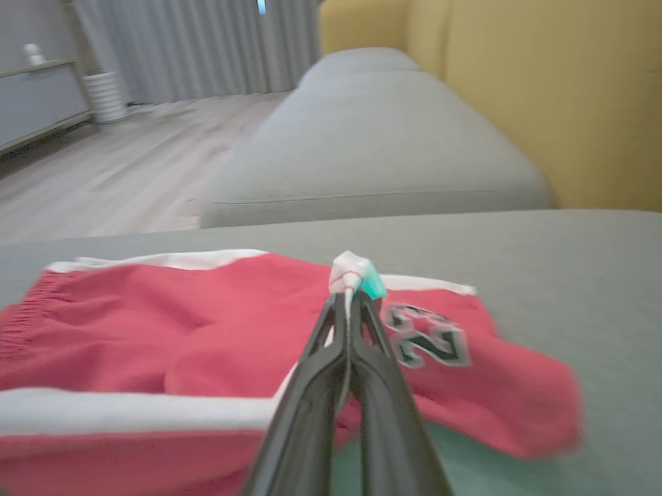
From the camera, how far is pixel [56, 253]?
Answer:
35.4cm.
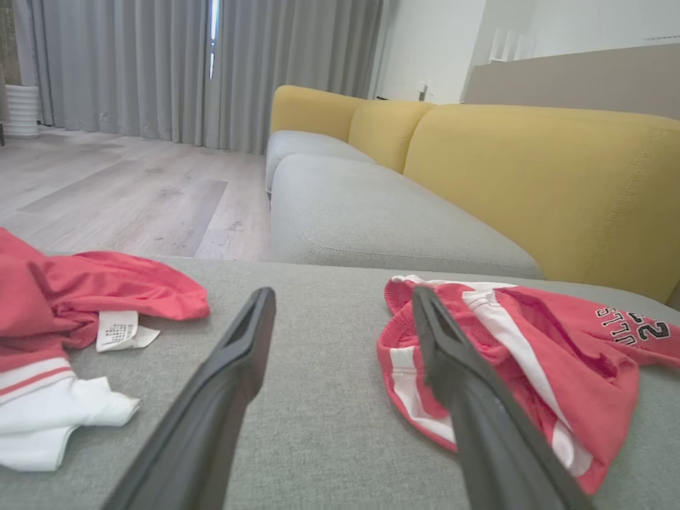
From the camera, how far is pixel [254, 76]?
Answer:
323.4cm.
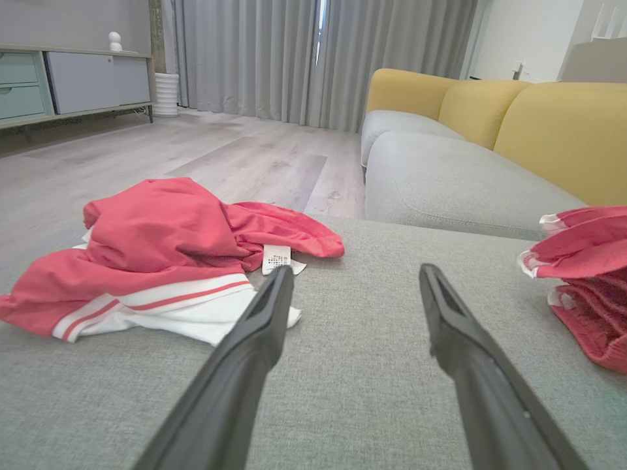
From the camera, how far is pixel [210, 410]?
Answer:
6.8cm.
